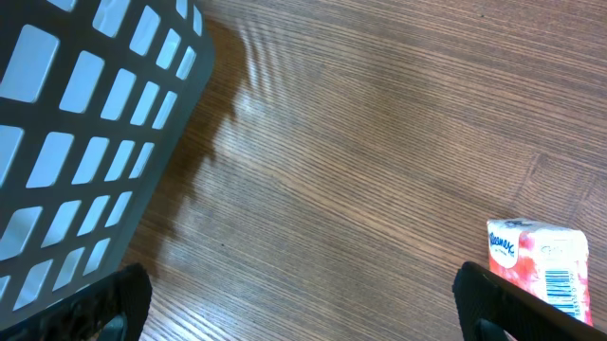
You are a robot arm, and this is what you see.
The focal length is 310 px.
Input: How much more must the gripper move forward for its fingers to be level with the barcode? No need to be exact.
Output: About 0.04 meters
Input: Left or right of the gripper: the barcode?
Output: Right
